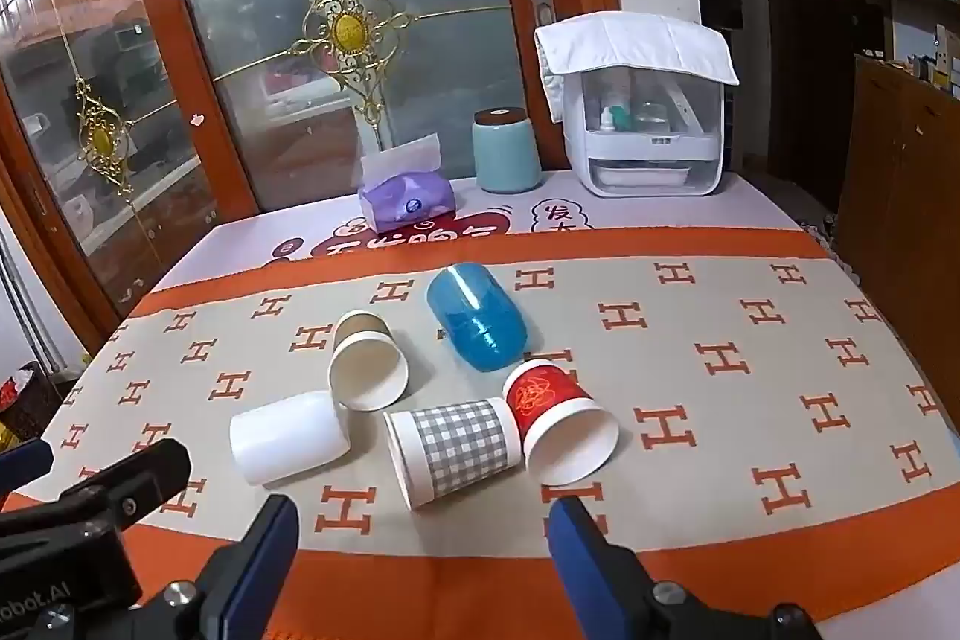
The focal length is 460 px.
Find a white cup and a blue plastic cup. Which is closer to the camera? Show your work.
White cup: at (288, 437), depth: about 34.7 cm
Blue plastic cup: at (477, 315), depth: about 40.5 cm
Compare the depths: 34.7 < 40.5
Closer: white cup
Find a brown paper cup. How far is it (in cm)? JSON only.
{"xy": [368, 360], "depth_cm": 39.9}
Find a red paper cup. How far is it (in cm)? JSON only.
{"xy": [560, 420], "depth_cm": 28.1}
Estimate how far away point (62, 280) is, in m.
1.068
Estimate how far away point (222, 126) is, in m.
0.768
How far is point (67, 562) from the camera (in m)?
0.073
